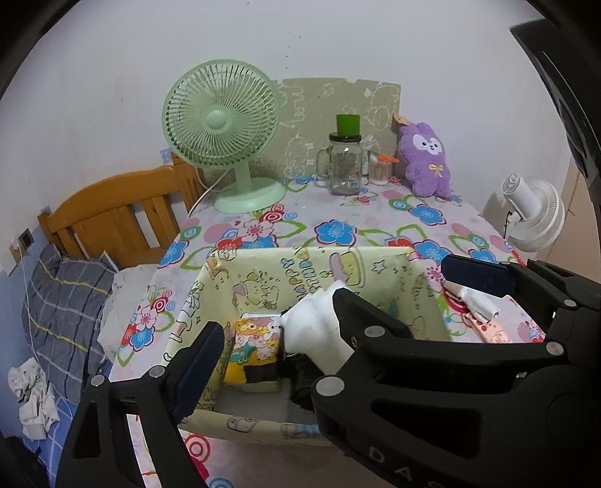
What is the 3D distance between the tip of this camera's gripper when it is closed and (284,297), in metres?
0.108

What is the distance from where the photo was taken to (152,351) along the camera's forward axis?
0.756 feet

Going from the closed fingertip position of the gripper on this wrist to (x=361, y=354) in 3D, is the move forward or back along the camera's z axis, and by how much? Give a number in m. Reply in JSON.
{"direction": "back", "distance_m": 0.063}

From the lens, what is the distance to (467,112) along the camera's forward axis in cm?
47.0

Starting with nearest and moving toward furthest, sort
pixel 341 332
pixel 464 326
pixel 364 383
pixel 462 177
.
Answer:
pixel 364 383, pixel 341 332, pixel 464 326, pixel 462 177

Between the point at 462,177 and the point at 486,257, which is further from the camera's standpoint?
the point at 462,177

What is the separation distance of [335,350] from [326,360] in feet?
0.036

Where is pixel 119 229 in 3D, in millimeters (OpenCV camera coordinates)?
(-663, -119, 637)

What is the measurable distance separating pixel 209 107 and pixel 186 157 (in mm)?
111

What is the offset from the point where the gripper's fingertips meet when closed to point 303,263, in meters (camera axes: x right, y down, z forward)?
(0.001, -0.034, 0.082)

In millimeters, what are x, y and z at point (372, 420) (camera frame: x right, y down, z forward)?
(16, 37, 43)

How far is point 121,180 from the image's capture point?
528 millimetres

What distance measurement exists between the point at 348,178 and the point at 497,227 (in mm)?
800

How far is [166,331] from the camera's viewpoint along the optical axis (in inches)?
10.06

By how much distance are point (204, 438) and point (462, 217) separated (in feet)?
1.962

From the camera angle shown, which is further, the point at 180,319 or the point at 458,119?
the point at 458,119

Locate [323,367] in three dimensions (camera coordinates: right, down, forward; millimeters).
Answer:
(15, 78, 160)

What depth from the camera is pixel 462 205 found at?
0.479 metres

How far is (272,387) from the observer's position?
0.604 feet

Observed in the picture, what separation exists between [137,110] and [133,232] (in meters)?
0.426

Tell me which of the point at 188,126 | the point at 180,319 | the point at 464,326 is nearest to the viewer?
the point at 180,319

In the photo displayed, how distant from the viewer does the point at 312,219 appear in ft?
1.440

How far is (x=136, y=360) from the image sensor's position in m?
0.218

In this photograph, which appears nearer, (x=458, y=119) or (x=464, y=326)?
(x=464, y=326)

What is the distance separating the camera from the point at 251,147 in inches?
15.03

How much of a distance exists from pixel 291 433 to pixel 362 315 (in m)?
0.071

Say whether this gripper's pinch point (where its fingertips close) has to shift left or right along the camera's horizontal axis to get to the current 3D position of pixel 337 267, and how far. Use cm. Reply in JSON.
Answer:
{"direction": "right", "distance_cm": 3.2}
